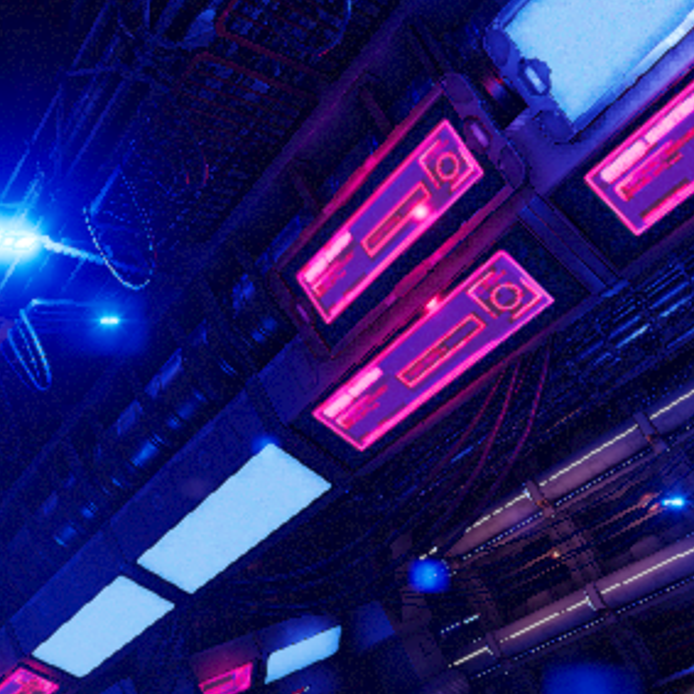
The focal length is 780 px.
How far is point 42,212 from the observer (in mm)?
23915

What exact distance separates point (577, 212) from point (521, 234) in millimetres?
685

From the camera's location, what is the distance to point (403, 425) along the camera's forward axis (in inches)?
471

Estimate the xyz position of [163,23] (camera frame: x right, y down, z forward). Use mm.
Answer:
(-4454, -7487, 20833)

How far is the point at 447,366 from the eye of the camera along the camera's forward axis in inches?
444

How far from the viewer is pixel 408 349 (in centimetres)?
1120

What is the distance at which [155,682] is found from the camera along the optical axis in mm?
15912

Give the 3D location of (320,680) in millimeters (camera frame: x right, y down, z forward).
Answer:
(-1101, 13758, 30197)

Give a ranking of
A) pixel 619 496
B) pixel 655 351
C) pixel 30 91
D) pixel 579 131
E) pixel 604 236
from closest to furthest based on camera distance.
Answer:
pixel 579 131, pixel 604 236, pixel 655 351, pixel 619 496, pixel 30 91

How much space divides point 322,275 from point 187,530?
18.7 ft

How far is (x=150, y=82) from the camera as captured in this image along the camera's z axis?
2213 centimetres

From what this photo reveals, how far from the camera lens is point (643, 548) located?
28606mm

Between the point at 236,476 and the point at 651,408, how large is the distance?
19.6 metres

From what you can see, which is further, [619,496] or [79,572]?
[619,496]

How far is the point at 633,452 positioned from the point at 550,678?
10.3 meters

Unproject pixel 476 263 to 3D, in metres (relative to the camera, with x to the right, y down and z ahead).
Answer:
(1.64, -0.94, 10.36)

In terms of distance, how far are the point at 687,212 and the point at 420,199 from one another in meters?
3.13

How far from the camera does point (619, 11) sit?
8917 millimetres

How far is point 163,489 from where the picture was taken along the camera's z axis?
45.7 ft

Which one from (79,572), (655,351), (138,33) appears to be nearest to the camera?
(79,572)

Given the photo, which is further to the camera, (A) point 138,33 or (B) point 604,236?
(A) point 138,33

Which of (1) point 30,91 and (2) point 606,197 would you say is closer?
(2) point 606,197

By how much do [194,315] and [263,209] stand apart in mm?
2698
